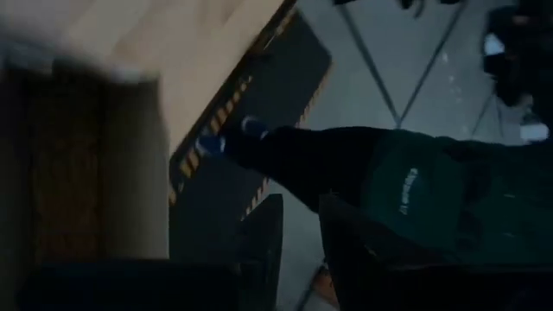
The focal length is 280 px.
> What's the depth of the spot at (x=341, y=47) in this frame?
2.003 meters
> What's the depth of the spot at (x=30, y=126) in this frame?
0.318 meters
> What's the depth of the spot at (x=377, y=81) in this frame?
2.319 meters
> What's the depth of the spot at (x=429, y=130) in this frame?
2.996 meters
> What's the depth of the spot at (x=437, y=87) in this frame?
2.895 meters
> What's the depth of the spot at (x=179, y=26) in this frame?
0.410 meters
